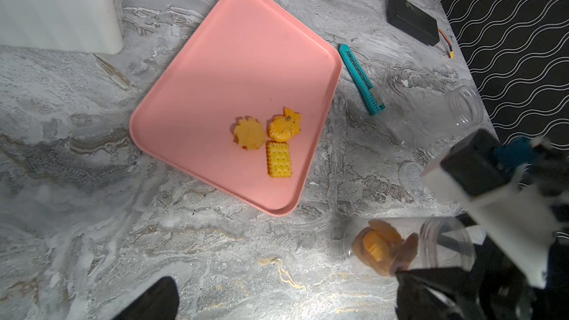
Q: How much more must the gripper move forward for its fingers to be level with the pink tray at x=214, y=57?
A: 29.0cm
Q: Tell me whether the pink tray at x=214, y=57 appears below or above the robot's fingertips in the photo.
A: above
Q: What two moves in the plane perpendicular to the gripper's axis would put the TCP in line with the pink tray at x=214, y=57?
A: left 10.5cm, up 6.5cm
